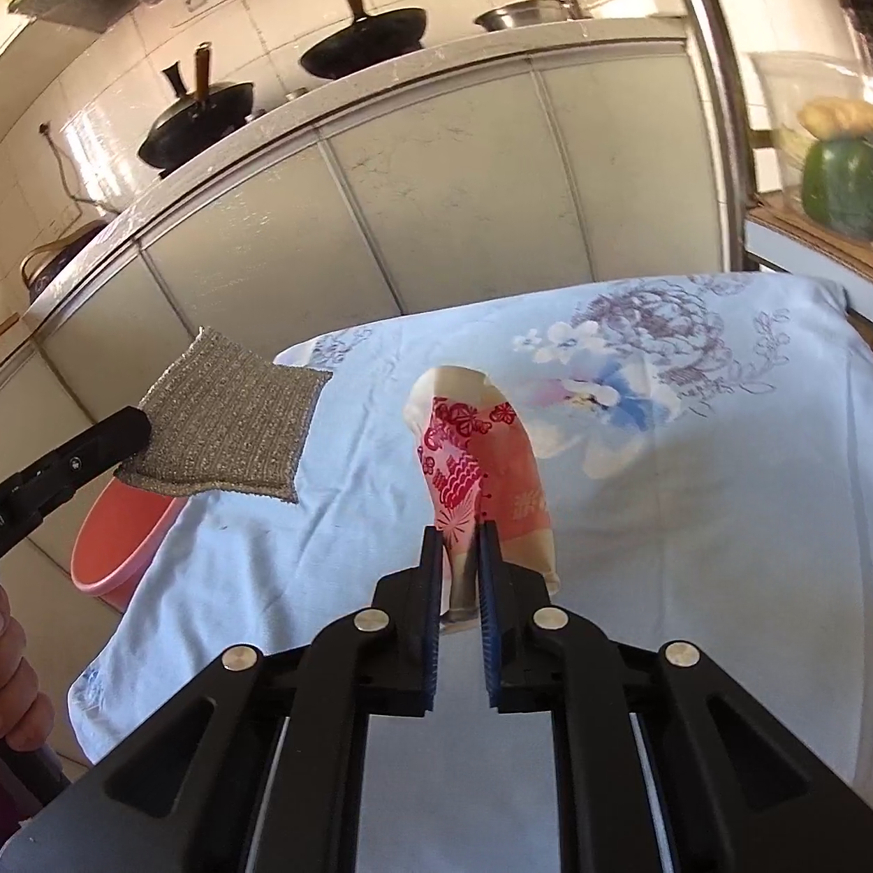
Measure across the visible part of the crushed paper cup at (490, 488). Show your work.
True span: about 3.4 cm
Edges: (432, 500), (539, 479)
Span in pixels = sqrt((539 - 432)^2 + (500 - 479)^2) = 109 px
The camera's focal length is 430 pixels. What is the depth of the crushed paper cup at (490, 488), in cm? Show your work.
Depth = focal length * true span / span in pixels = 430 * 3.4 / 109 = 13.4 cm
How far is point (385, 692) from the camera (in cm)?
6.4
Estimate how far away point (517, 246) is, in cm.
77.3
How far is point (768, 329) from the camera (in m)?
0.234
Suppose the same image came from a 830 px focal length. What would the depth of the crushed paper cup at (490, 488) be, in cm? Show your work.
Depth = focal length * true span / span in pixels = 830 * 3.4 / 109 = 25.9 cm
